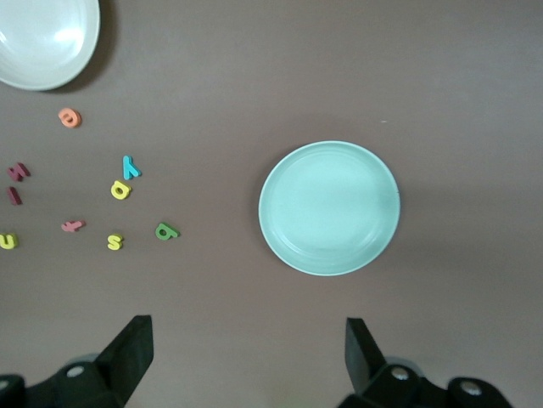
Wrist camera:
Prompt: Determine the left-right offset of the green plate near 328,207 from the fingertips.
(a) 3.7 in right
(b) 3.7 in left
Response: a

